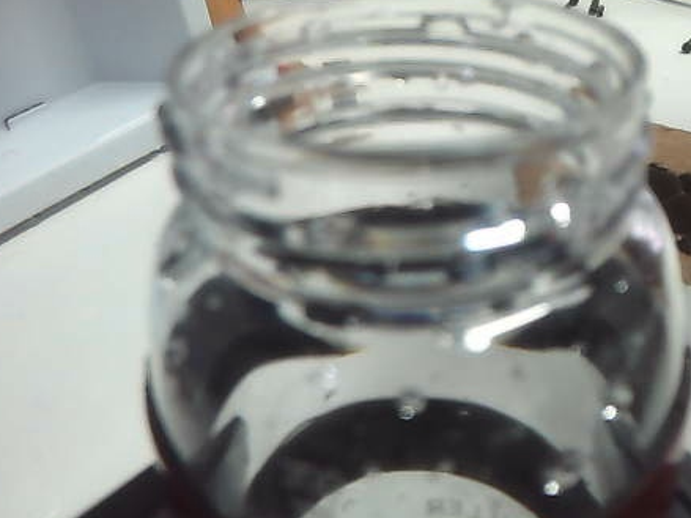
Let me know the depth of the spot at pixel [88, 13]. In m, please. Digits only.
0.320
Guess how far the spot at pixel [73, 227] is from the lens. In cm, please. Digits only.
27.8
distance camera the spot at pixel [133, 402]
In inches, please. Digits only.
8.3
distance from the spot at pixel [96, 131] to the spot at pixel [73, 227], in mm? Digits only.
55
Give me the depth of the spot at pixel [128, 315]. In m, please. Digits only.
0.238
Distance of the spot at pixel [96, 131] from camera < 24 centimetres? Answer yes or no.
No.
